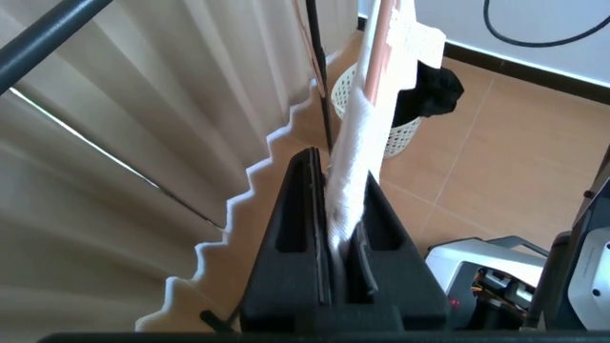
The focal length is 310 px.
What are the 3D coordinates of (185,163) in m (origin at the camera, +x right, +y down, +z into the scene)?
(-0.397, -0.034, 1.047)

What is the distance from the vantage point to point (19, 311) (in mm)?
724

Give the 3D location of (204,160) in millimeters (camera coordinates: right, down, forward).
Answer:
(-355, -46, 1118)

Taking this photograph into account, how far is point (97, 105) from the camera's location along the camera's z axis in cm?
67.8

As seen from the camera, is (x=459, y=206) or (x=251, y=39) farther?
(x=459, y=206)

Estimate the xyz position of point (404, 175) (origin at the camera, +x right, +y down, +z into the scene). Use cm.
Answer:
(46.7, 1.2, 142.1)

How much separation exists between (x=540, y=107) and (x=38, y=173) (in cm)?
187.7

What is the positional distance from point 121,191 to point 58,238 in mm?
177

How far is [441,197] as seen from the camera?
1.34 m

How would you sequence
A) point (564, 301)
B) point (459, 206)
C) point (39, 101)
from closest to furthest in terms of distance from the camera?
point (564, 301) < point (39, 101) < point (459, 206)

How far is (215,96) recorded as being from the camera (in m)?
1.00

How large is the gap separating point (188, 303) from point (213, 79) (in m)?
0.93

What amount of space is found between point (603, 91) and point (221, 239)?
1813 mm

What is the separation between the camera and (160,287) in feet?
4.06

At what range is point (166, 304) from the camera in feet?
4.30

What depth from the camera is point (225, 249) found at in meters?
1.38

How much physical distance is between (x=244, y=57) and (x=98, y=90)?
49.6 cm

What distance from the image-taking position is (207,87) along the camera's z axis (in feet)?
3.11

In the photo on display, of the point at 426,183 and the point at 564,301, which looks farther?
the point at 426,183

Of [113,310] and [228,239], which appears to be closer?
[113,310]

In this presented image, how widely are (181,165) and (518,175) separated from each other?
136.6cm

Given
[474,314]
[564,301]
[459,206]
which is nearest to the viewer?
[564,301]

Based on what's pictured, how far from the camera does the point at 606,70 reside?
1287 mm
